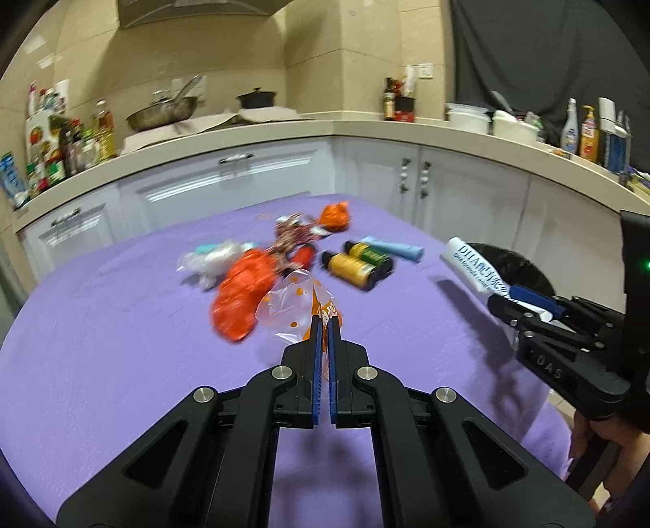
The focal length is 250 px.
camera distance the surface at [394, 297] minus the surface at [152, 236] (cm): -16
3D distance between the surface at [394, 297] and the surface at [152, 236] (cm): 45
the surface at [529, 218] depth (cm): 48
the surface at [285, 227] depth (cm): 34
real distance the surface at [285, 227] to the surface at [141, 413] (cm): 28
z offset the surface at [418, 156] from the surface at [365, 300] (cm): 44
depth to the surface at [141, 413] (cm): 13
